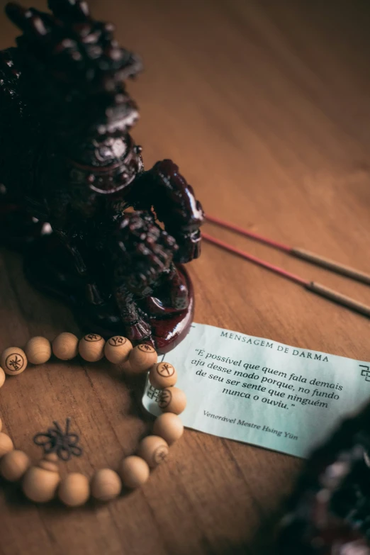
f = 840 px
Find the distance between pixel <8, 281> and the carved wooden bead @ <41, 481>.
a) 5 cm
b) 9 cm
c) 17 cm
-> b)
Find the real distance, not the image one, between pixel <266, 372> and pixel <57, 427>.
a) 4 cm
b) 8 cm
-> b)
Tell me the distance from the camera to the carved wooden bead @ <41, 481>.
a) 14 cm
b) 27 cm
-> b)
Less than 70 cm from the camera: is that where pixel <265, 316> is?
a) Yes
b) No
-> a)
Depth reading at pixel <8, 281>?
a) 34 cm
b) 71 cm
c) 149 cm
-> a)
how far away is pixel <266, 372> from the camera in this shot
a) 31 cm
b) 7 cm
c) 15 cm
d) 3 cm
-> a)
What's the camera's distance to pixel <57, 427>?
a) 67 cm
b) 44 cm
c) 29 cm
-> c)
